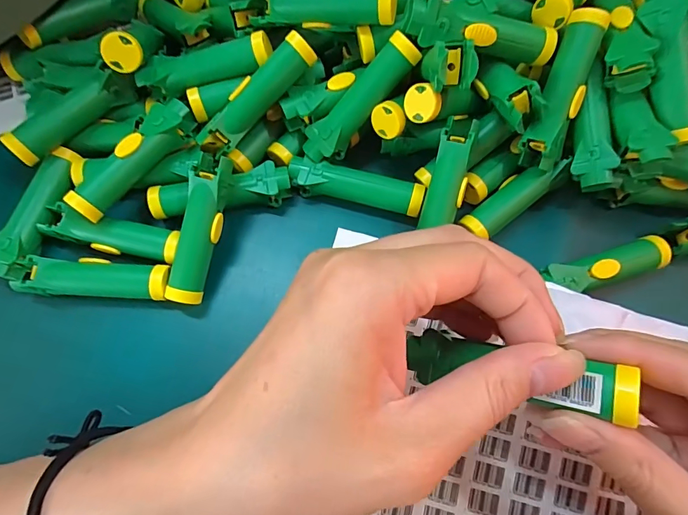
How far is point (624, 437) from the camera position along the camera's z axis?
0.441 feet

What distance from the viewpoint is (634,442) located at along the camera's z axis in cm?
13.4

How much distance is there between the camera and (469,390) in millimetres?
123

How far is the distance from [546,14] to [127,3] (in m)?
0.27

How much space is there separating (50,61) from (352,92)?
19.7cm

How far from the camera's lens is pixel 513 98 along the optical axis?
21.3cm

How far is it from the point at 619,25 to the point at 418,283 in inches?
8.11

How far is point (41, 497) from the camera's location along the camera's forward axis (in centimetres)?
13.1

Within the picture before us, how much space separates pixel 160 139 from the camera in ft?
0.76

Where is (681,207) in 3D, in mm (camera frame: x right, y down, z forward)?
(204, -30, 249)

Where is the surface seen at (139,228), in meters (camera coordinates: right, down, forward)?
(-0.119, -0.017, 0.240)

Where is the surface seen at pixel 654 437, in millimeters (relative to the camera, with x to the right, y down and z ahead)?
(121, 70, 161)

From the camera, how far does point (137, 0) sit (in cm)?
28.9

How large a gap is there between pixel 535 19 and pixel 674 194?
0.13 m

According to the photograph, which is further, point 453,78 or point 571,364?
point 453,78

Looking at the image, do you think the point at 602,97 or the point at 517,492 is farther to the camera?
the point at 602,97

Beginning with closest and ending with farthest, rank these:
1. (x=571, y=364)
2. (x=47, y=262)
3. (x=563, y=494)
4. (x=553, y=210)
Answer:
(x=571, y=364) → (x=563, y=494) → (x=47, y=262) → (x=553, y=210)

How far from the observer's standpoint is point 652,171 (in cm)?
21.5

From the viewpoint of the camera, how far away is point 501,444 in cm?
20.5

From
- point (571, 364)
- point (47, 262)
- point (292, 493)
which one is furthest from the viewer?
point (47, 262)

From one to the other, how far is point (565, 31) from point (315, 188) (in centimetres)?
15.8

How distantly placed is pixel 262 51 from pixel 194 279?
0.431 ft

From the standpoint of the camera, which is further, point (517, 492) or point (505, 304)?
point (517, 492)
